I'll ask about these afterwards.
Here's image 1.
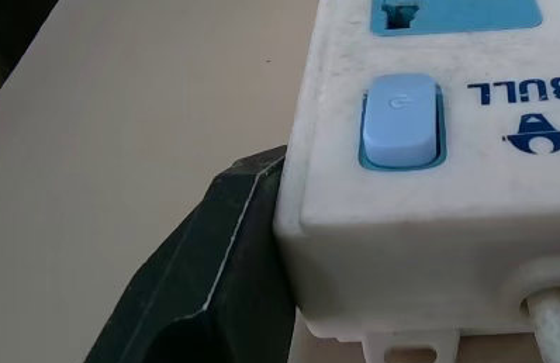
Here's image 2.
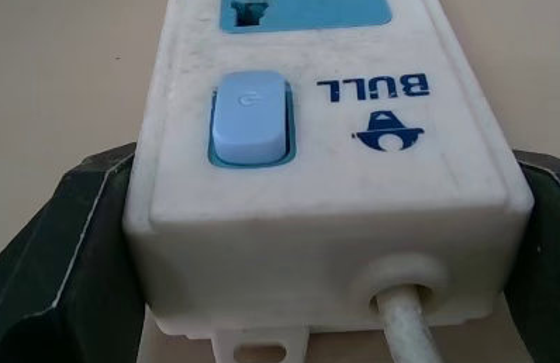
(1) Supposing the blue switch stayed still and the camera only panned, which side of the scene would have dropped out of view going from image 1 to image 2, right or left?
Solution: left
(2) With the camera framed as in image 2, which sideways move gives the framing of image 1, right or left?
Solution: left
